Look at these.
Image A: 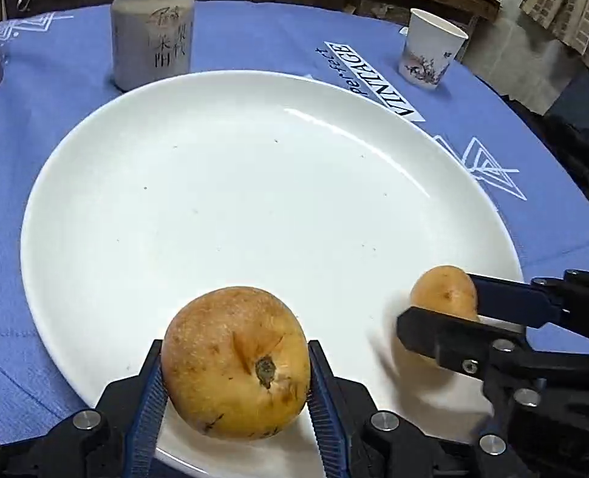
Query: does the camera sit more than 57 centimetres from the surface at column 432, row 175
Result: no
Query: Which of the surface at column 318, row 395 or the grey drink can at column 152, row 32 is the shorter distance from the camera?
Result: the surface at column 318, row 395
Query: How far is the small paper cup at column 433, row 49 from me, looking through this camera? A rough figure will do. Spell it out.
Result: thirty-seven centimetres
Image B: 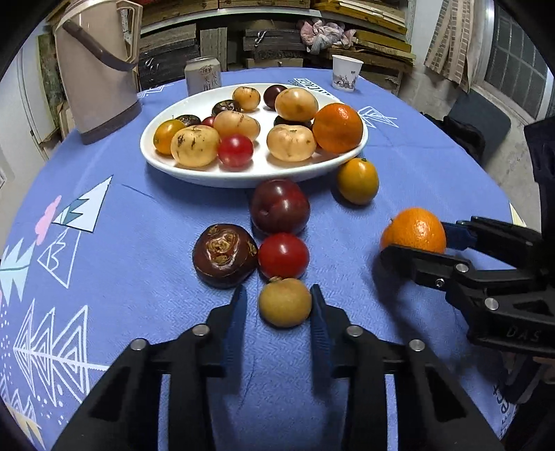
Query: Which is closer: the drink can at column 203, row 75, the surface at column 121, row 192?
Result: the surface at column 121, row 192
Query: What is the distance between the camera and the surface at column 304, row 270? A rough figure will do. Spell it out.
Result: twelve centimetres
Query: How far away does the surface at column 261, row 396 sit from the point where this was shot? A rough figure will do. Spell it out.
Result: nine centimetres
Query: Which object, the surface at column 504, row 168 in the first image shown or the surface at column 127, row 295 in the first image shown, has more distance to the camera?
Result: the surface at column 504, row 168 in the first image shown
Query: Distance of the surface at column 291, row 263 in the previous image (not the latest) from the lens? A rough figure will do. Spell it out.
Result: nineteen centimetres
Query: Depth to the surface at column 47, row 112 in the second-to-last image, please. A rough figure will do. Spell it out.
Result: twenty-three centimetres
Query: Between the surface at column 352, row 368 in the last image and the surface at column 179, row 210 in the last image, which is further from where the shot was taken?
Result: the surface at column 179, row 210 in the last image
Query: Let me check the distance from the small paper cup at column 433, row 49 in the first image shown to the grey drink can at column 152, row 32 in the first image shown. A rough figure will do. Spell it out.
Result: thirty centimetres
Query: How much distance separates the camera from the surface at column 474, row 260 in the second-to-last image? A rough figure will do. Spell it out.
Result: twenty-one centimetres
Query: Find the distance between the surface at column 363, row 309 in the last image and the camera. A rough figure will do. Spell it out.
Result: thirteen centimetres
